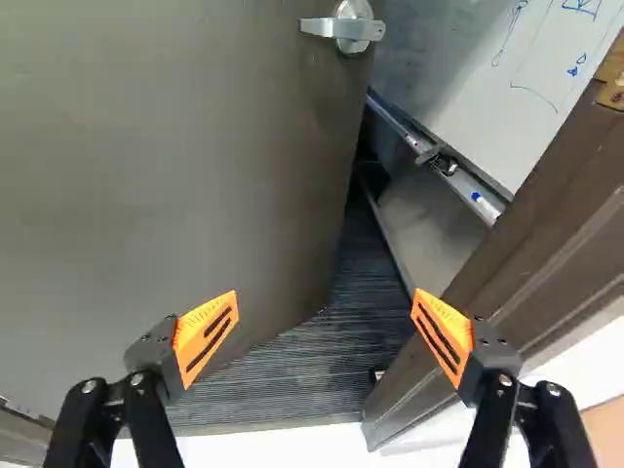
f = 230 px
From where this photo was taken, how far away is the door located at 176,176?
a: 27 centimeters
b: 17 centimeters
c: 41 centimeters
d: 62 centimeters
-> c
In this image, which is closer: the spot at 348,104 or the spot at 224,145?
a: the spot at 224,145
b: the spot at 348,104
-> a
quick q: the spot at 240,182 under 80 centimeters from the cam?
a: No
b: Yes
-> b
